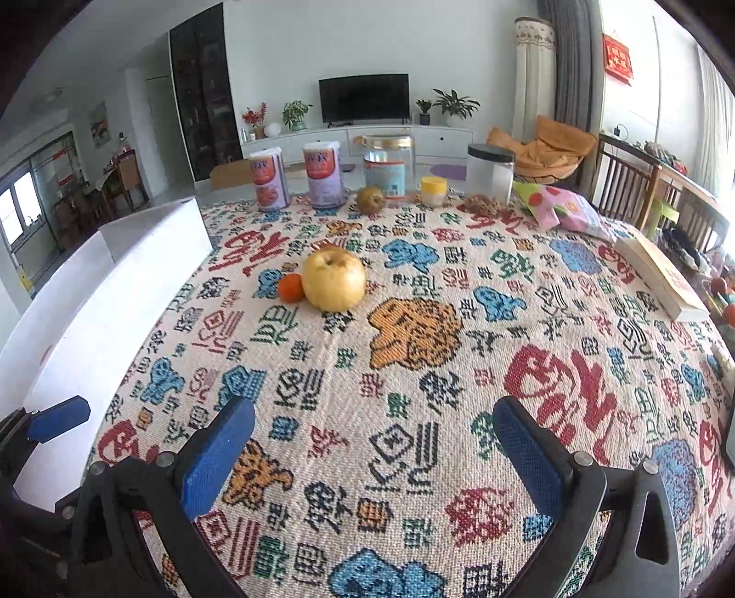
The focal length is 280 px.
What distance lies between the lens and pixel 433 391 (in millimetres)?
216

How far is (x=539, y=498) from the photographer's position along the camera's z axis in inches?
2.41

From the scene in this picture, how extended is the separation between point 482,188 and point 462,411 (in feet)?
1.27

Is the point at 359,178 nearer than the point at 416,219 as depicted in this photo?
No

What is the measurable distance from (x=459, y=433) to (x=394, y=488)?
62mm

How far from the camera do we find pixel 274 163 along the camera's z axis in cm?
43.6

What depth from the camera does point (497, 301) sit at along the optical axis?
0.936 ft

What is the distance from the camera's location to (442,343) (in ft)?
0.81

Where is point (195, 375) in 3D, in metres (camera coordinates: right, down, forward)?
(-0.173, 0.057, 0.235)

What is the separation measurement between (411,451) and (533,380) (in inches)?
4.82

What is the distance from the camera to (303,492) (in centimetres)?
16.2

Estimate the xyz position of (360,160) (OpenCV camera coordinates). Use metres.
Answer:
(-0.107, -1.518, 2.461)

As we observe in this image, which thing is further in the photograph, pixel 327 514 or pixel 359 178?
pixel 359 178

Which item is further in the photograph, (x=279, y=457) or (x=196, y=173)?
(x=196, y=173)

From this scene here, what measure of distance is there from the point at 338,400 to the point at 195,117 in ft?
11.89

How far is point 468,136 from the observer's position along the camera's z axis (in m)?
2.19

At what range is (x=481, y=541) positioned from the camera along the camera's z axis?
0.13 m

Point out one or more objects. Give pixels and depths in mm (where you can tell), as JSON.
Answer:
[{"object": "pink bag", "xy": [563, 207], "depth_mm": 373}, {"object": "white foam box", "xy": [106, 295]}, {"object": "book", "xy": [662, 272]}, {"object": "small orange", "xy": [291, 288], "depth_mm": 290}, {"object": "yellow apple", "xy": [334, 278], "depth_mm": 255}, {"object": "brown kiwi", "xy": [370, 199], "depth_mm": 425}]
